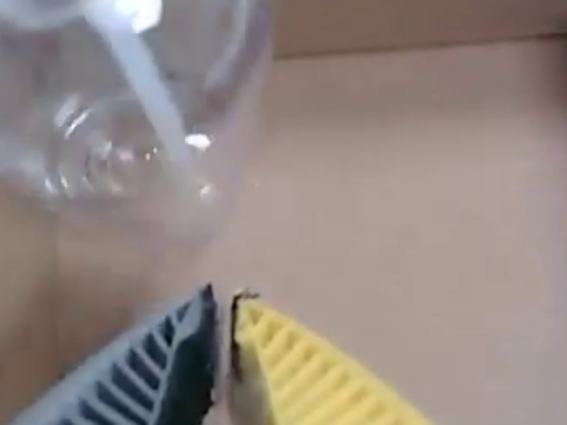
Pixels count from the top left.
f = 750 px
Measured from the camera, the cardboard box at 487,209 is 0.174 m away.
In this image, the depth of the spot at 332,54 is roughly 0.180 m.
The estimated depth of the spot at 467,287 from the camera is 0.169 m.
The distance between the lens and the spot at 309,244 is 0.169 m.
